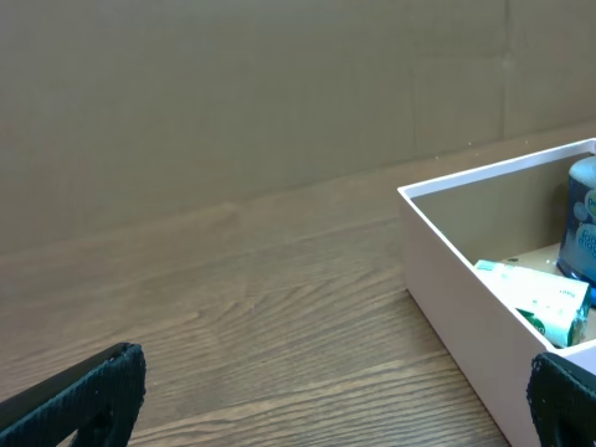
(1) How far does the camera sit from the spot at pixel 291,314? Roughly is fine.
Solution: 37 centimetres
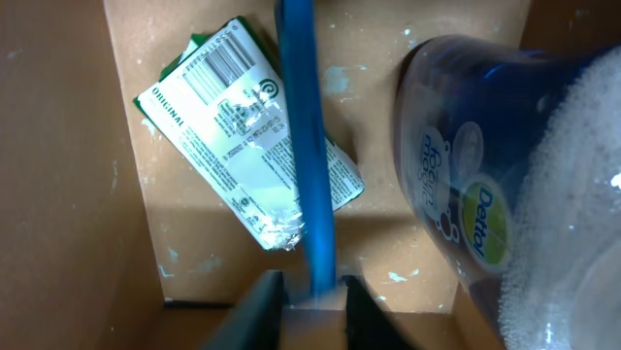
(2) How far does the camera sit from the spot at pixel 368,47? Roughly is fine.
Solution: 14 centimetres
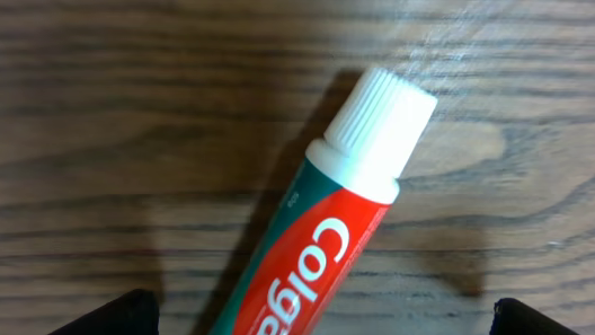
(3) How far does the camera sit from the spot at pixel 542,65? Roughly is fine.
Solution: 9 centimetres
